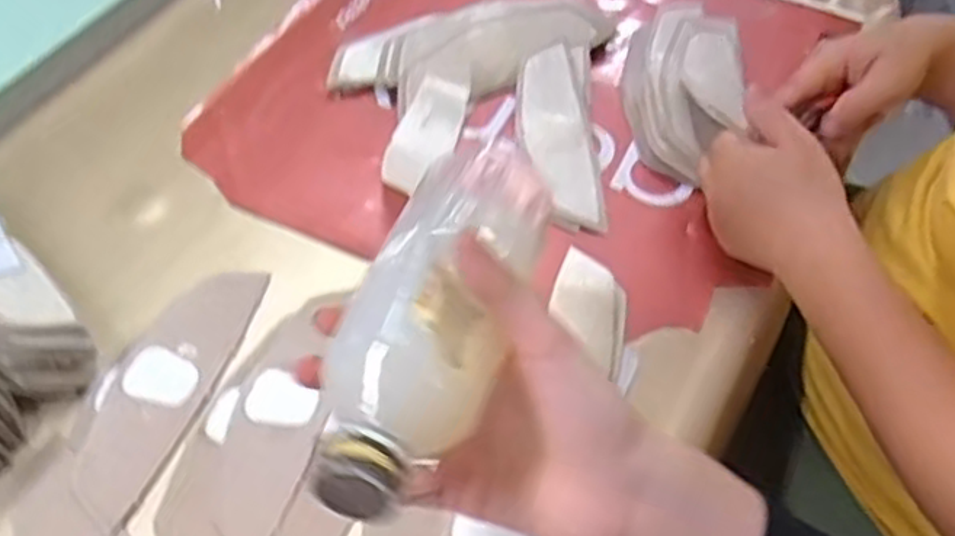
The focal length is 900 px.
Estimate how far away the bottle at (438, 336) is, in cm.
35.0
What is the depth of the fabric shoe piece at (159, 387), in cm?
52.3
